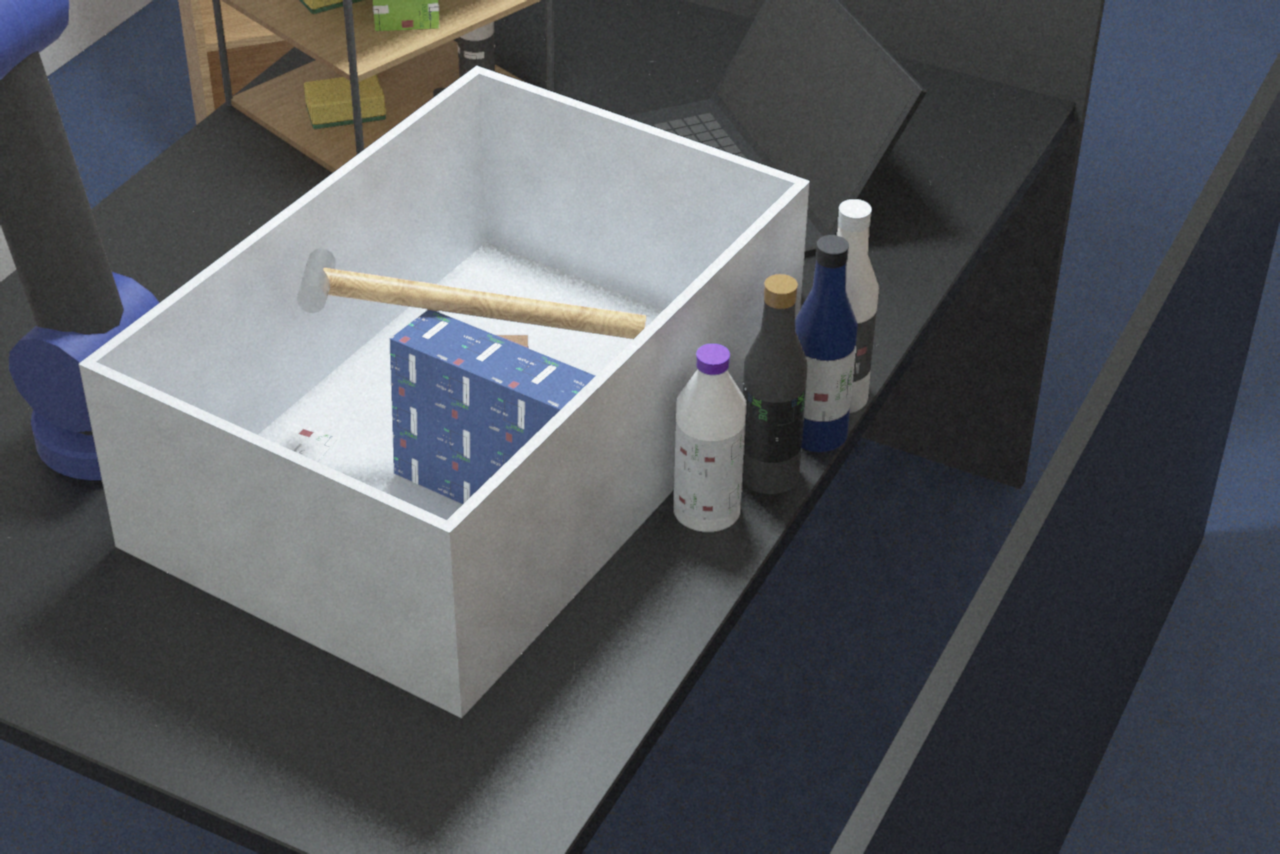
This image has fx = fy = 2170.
(1) Given the box at (468, 402) and the point at (136, 272), return the one farther from the camera.
Solution: The point at (136, 272)
(2) If you measured straight from the point at (945, 425) to the bottle at (774, 394) with a ruler, what would you get (metres)?
Solution: ~1.08 m
(3) At what distance from the camera does the hammer at (456, 300) appear (metres)?
Solution: ~2.04 m
(4) Let me know the depth of the bottle at (774, 394). [metres]
Solution: ~2.03 m
(5) Distance from camera: which is greater, the point at (945, 425) or the point at (1114, 209)?
Solution: The point at (1114, 209)
(6) Say how far the box at (468, 402) is from the hammer at (456, 300). [metres]
Solution: ~0.11 m
(7) Which one is less deep in the scene, the point at (57, 676) or the point at (1037, 31)?
Solution: The point at (57, 676)
